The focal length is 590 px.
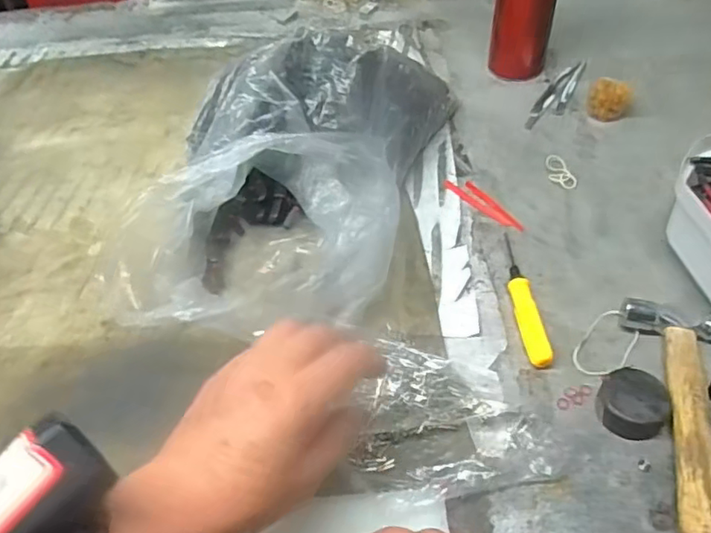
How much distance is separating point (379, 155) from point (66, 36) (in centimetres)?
54.8

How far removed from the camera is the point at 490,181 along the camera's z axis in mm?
520

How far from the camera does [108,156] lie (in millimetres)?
582

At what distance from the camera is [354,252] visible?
41.1 centimetres

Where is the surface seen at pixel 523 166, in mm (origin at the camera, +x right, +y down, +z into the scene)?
(152, -91, 530)

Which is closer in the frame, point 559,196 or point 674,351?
point 674,351

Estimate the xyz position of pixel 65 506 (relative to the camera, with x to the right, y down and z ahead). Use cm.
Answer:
(-9.7, 8.1, 19.6)

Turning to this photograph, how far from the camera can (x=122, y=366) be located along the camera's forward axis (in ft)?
1.357

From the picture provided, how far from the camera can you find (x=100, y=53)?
717 mm

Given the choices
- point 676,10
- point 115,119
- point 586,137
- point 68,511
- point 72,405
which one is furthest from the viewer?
point 676,10

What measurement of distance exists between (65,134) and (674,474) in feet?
2.025

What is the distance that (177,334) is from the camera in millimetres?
429

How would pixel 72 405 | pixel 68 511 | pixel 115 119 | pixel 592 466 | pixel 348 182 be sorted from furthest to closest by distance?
pixel 115 119
pixel 348 182
pixel 72 405
pixel 592 466
pixel 68 511

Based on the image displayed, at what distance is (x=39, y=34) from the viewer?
2.496 ft

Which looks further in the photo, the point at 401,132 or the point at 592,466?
the point at 401,132

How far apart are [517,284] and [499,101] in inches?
10.05

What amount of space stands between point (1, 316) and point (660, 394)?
471mm

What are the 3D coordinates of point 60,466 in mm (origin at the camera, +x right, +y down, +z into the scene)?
(-100, 68, 198)

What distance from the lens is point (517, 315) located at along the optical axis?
0.414 meters

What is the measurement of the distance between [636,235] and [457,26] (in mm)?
374

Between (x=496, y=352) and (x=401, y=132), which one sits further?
(x=401, y=132)

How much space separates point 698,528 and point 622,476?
4.4 cm

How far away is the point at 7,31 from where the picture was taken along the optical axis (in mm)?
773
